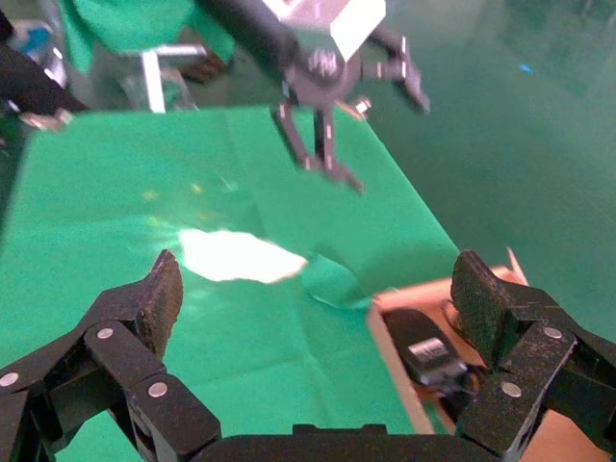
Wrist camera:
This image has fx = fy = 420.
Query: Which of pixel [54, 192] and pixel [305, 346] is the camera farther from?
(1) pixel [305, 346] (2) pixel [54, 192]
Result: (2)
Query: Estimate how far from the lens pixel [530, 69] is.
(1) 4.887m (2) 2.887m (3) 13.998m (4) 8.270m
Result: (2)
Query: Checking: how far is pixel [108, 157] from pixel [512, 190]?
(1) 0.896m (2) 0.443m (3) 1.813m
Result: (3)
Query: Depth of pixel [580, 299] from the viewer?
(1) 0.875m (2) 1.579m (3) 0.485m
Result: (2)
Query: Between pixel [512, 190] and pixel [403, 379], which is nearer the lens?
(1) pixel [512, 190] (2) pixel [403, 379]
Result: (2)
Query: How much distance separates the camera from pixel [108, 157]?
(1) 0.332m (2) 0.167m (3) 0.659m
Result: (3)
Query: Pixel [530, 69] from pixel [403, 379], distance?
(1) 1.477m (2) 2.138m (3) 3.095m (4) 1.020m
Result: (3)
